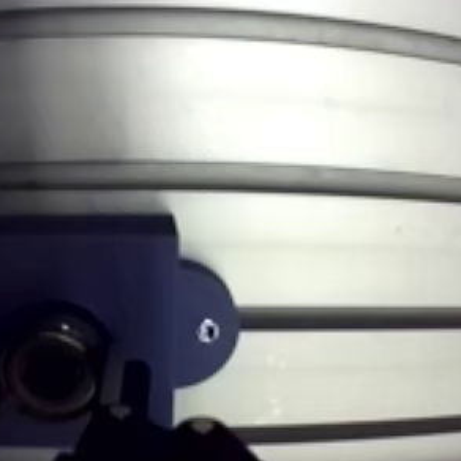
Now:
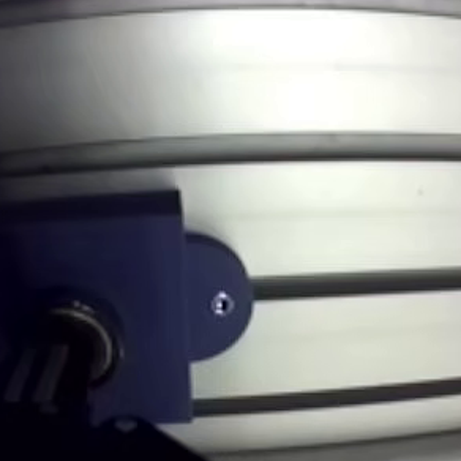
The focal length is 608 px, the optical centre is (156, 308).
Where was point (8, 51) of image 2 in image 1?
[6, 63]
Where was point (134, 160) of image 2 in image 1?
[126, 182]
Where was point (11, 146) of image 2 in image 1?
[0, 158]
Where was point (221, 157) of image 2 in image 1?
[206, 184]
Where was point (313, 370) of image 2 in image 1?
[283, 403]
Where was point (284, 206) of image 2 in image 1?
[265, 236]
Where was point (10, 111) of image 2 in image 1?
[2, 123]
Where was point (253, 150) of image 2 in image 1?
[237, 180]
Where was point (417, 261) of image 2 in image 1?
[391, 298]
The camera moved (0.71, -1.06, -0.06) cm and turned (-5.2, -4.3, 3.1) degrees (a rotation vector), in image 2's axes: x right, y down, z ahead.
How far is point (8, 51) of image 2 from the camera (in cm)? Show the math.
In image 1: (6, 63)
Lens distortion: too large to triangulate
Depth ~ 17.2 cm
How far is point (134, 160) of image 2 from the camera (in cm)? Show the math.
In image 1: (126, 182)
Lens distortion: small
Corrected for the turn = (126, 182) rotated by (5.2, 4.3, -3.1) degrees = (163, 124)
Shift in y = 124 - 160 = -36 px
Pixels from centre = 124 - 308 = -184 px
Depth = (focal length * move down - pixels from centre * move ahead) / shift = (608 * (-1.06) - (-184) * (-0.06)) / (-36) = (-644.48 - 11.04) / (-36) = -655.52 / (-36) = 18.2 cm
